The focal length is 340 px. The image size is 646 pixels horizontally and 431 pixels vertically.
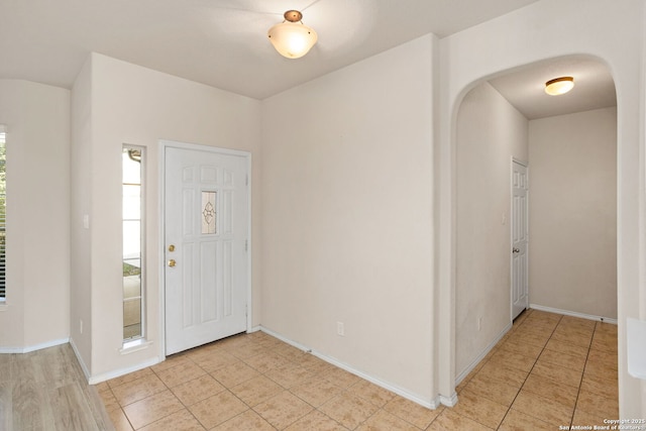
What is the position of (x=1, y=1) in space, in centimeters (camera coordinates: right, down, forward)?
(-192, -128, 201)

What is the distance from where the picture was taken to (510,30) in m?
2.16

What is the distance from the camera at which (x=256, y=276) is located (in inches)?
152

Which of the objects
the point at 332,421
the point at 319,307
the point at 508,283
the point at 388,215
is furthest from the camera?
the point at 508,283

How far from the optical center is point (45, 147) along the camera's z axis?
341 cm

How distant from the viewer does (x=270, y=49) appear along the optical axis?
8.61 feet

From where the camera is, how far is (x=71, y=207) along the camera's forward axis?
11.4 ft

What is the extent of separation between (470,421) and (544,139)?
3954 millimetres

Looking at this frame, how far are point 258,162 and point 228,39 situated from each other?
5.07 feet

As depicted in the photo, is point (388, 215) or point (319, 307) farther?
point (319, 307)

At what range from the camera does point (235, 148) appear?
363cm

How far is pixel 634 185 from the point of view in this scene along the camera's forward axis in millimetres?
1737

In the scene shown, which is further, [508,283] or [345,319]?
[508,283]

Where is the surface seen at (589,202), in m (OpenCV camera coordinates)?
(3.41, -0.17, 4.31)

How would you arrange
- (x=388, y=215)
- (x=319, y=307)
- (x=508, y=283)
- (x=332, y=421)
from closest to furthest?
(x=332, y=421) → (x=388, y=215) → (x=319, y=307) → (x=508, y=283)

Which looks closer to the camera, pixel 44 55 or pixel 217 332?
pixel 44 55

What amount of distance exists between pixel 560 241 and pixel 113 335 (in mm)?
5276

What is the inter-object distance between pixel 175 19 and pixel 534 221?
486 cm

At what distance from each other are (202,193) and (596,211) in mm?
4756

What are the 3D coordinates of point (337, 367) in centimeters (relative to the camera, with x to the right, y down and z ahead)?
(13, 135, 299)

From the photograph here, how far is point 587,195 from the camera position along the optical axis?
4320mm

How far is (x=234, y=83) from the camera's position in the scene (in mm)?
3322

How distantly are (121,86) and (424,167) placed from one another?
2.57m
